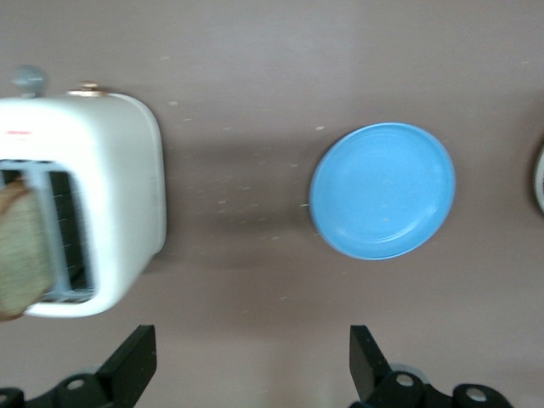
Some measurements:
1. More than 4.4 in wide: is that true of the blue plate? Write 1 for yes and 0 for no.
1
